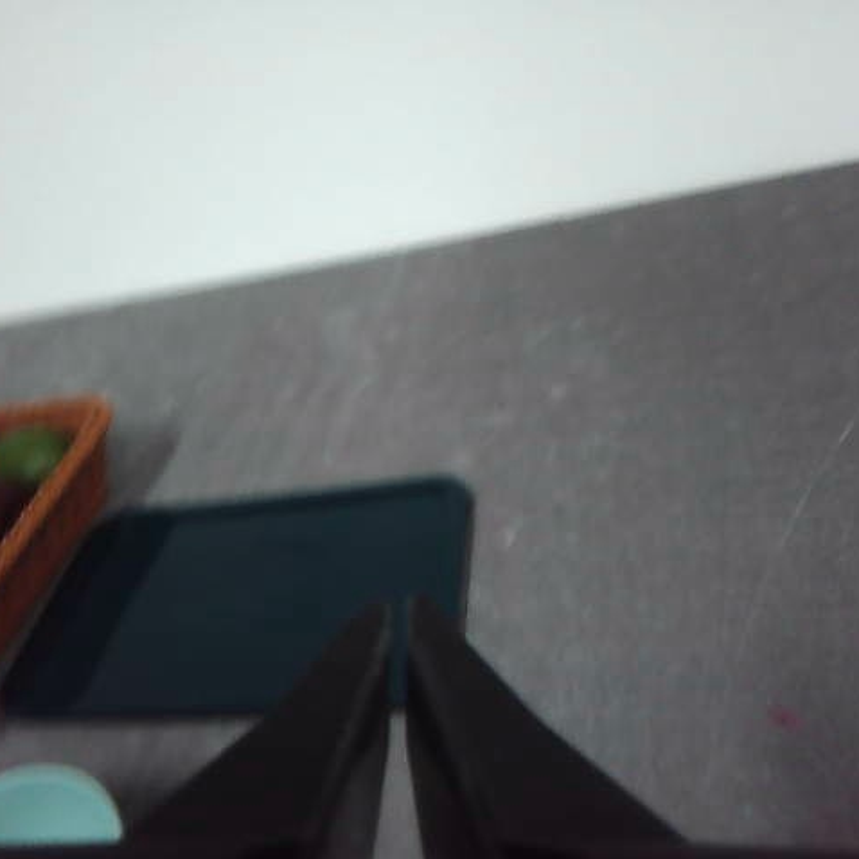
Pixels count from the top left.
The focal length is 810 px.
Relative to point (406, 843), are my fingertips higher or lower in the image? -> higher
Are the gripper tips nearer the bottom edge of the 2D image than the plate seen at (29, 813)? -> no
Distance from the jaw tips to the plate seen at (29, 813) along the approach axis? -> 17.0 cm
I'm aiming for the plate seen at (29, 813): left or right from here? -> left
